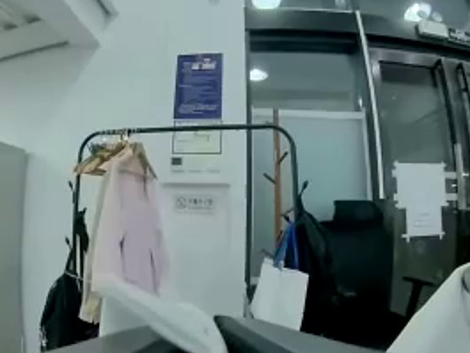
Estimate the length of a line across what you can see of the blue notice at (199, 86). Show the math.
Physical span ≈ 29.0 cm
Edges: (176, 86), (222, 86)
Span in pixels = 222 − 176 = 46 px
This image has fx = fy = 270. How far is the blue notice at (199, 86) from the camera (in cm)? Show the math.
Distance = focal length × physical span / span in pixels = 270 × 29.0 / 46 = 170.2 cm
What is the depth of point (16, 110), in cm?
178.2
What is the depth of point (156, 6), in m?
1.725
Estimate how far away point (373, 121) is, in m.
1.741
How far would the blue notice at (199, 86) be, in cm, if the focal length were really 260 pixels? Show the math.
Distance = focal length × physical span / span in pixels = 260 × 29.0 / 46 = 163.9 cm
